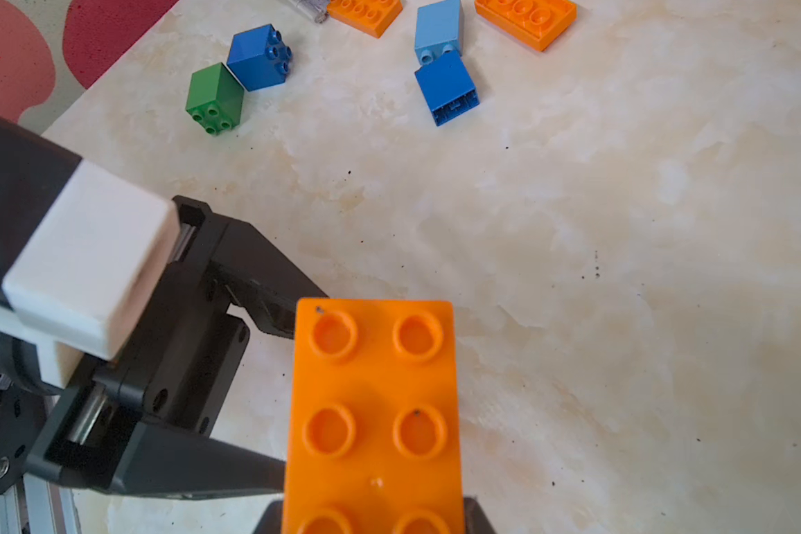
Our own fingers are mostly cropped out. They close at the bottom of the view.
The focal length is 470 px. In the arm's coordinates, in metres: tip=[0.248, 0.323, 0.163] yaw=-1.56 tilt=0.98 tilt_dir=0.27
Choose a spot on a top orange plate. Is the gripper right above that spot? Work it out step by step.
Top orange plate: pixel (374, 424)
Spot straight below the gripper: (369, 529)
Gap right in the picture ≈ 0.007 m
Gap up in the picture ≈ 0.017 m
Picture right, in the arm's axes = (cos(yaw), sin(yaw)) = (cos(-1.56), sin(-1.56)) = (0.011, -1.000)
Picture up, in the arm's axes = (-sin(yaw), cos(yaw)) = (1.000, 0.011)
Move = gap right × picture right + gap up × picture up = 0.007 × (0.011, -1.000) + 0.017 × (1.000, 0.011) = (0.017, -0.007) m
Goal = tip + move = (0.248, 0.323) + (0.017, -0.007) = (0.265, 0.316) m
Length of the move = √(0.017² + (-0.007)²) = 0.018 m
Lined up (within 0.02 m)? 0.018 < 0.02, so yes
